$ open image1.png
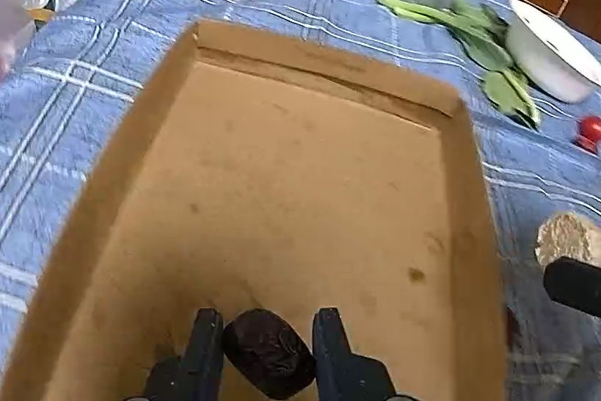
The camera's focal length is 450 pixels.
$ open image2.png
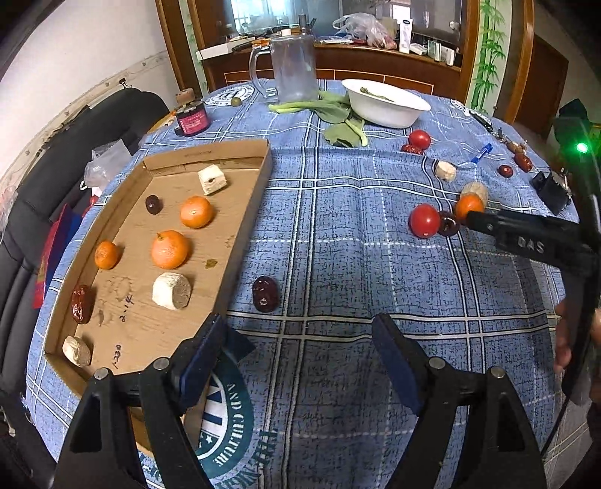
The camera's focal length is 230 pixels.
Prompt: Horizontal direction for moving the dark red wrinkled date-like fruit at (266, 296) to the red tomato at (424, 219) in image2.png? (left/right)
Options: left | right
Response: right

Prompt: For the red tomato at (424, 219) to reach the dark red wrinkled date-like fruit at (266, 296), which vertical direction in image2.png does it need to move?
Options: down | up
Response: down

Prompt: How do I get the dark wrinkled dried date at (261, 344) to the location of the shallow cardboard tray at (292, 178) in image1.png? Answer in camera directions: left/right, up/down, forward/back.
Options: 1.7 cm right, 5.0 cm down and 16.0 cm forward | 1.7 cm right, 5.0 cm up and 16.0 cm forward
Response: 1.7 cm right, 5.0 cm up and 16.0 cm forward

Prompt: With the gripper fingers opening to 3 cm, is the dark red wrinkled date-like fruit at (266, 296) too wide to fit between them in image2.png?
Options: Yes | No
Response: No

